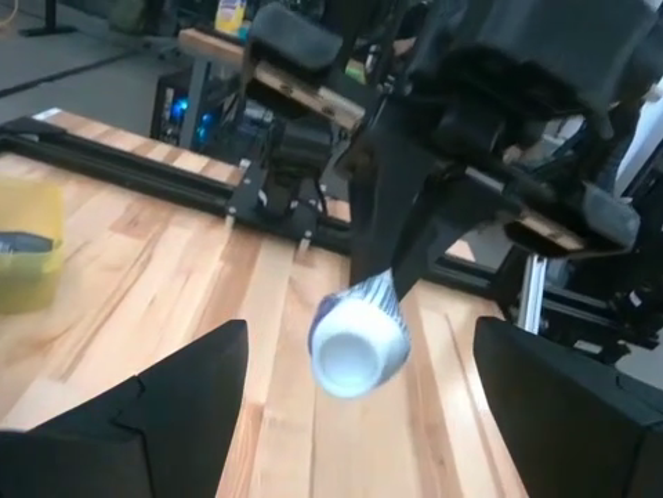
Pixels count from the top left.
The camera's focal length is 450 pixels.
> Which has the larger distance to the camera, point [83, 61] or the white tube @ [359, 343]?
Point [83, 61]
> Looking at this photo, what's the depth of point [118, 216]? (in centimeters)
54.6 cm
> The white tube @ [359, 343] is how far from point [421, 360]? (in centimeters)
40.2 cm
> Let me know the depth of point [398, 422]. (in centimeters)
41.8 cm
